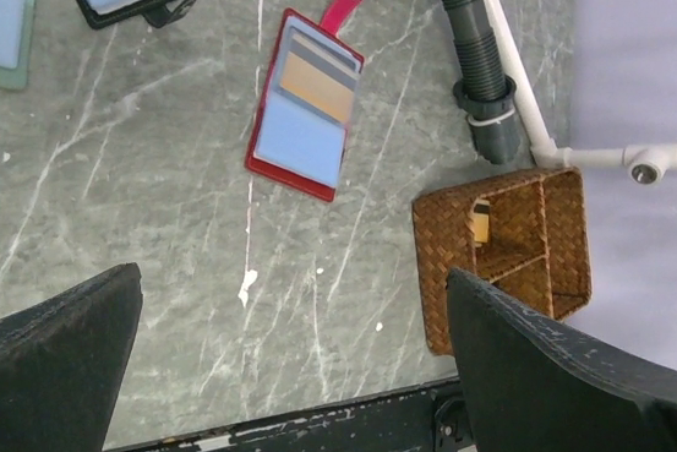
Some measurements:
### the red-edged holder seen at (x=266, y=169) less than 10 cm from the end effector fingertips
No.

